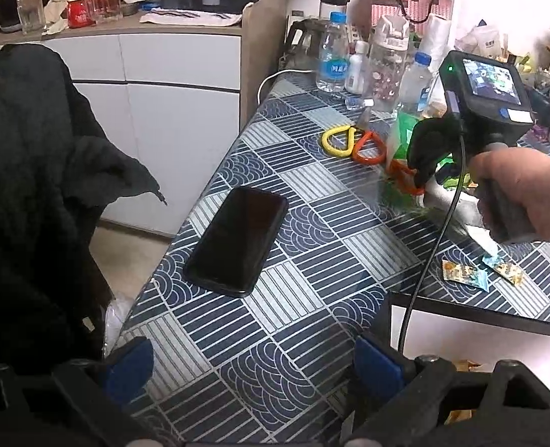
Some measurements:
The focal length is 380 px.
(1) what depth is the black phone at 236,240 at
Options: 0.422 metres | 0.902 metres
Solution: 0.422 metres
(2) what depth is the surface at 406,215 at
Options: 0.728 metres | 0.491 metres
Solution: 0.491 metres
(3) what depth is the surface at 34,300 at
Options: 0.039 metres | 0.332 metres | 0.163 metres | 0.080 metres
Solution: 0.332 metres
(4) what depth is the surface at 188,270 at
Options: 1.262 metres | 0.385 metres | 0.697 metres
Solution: 0.385 metres
